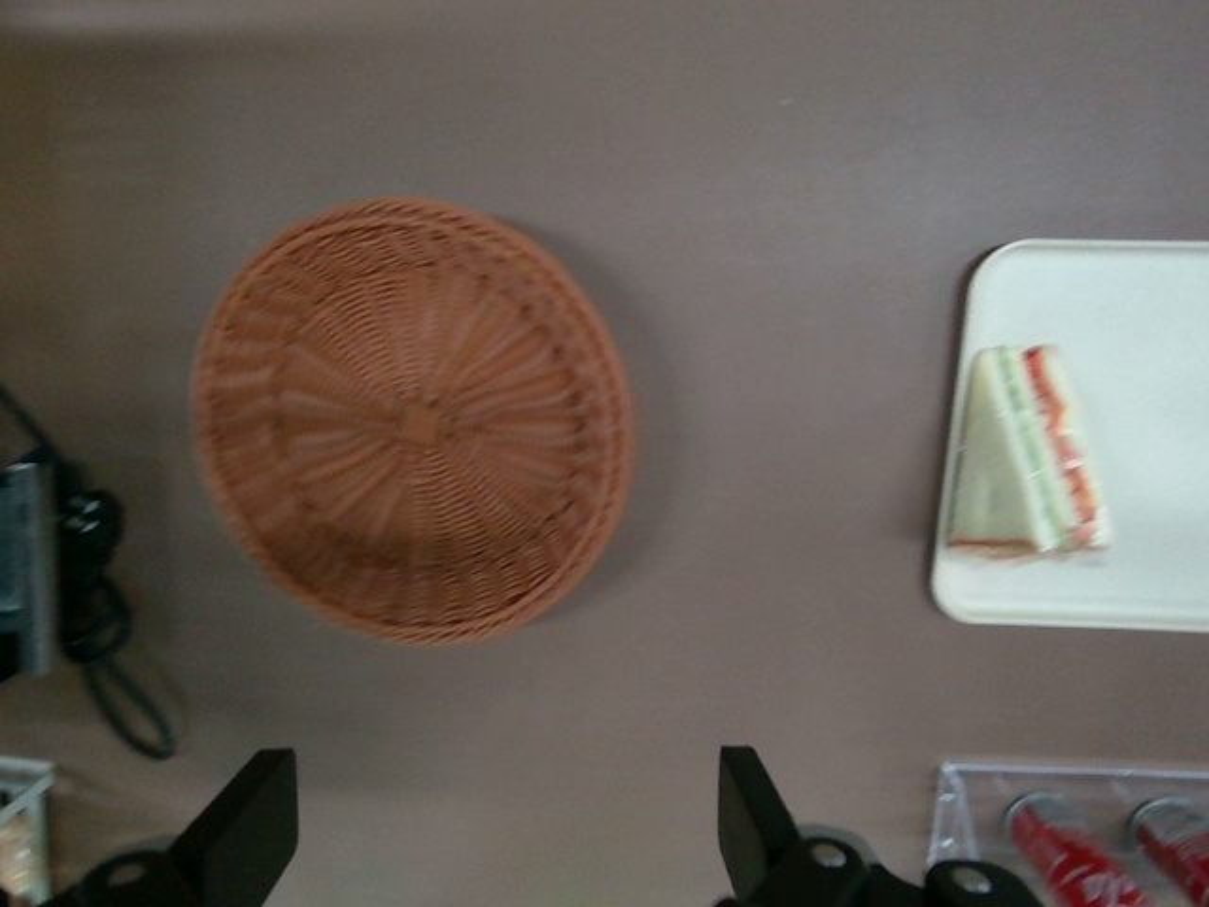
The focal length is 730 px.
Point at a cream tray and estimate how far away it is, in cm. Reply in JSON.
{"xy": [1134, 577], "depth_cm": 52.1}
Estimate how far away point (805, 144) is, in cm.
47.5
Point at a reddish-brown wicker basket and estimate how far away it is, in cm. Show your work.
Position in the image: (412, 420)
Edges: (318, 216), (512, 628)
Span in the image = sqrt((512 - 318)^2 + (628 - 216)^2) = 455 px
Physical span ≈ 29.3 cm
Depth = focal length * physical span / span in the image = 730 * 29.3 / 455 = 47.0 cm
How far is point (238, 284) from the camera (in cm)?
45.8
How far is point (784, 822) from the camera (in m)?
0.113
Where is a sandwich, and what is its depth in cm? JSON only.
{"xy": [1028, 454], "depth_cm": 45.5}
